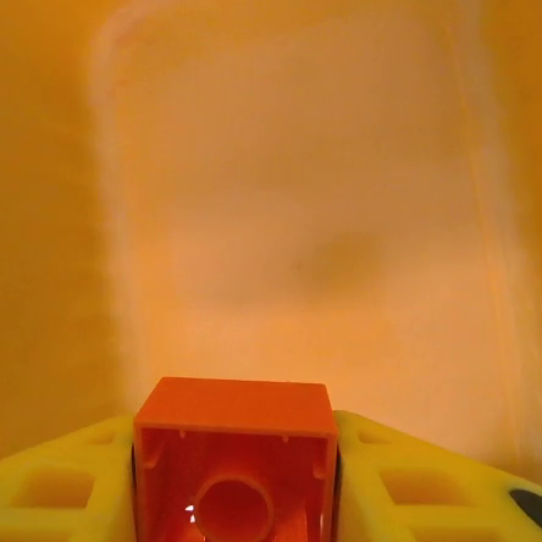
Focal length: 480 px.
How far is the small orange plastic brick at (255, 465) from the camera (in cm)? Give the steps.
Physical size ≈ 2.9 cm
Edge pixels: (136, 465), (335, 465)
Size in pixels = 335 - 136 = 199 px
Distance from the camera = focal length * physical size / size in pixels = 480 * 2.9 / 199 = 7.0 cm
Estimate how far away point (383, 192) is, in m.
0.154
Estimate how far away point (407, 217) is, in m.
0.152
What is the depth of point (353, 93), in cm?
15.6
